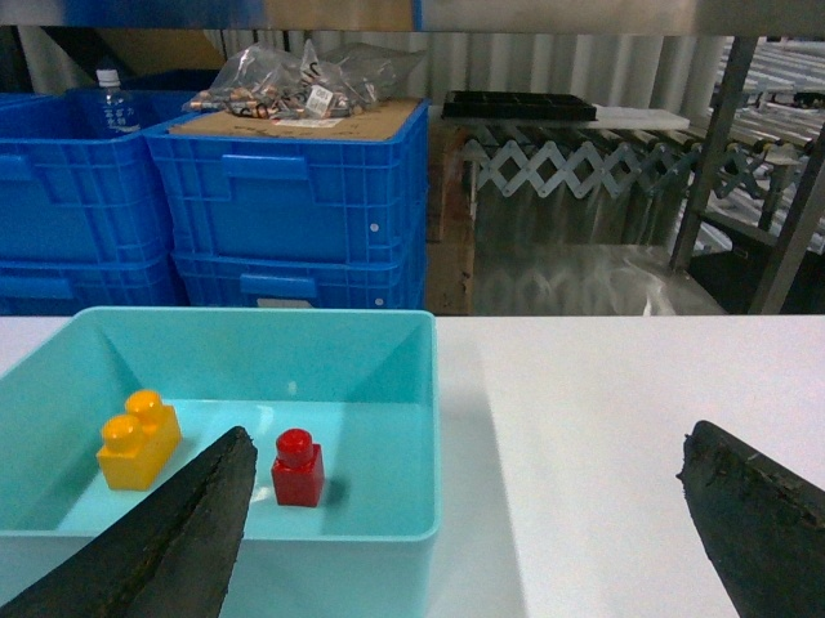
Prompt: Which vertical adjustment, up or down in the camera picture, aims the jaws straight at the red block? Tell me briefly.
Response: In the picture, down.

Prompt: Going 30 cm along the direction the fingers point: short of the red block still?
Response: no

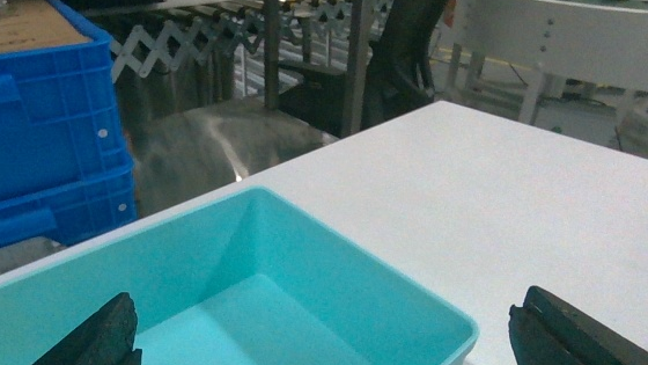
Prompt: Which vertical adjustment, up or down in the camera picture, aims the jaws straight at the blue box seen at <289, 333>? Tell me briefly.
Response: In the picture, down.

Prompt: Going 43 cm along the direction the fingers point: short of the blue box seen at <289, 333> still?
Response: no

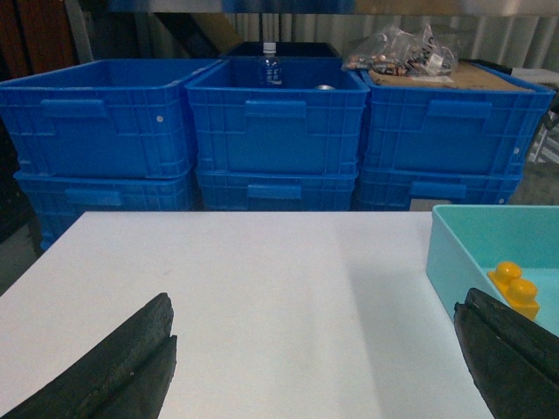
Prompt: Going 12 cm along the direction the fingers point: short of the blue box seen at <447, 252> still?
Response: yes

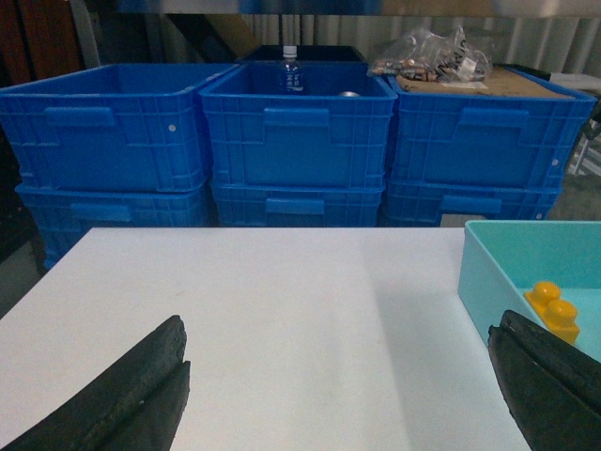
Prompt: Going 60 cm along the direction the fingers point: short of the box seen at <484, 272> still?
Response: no

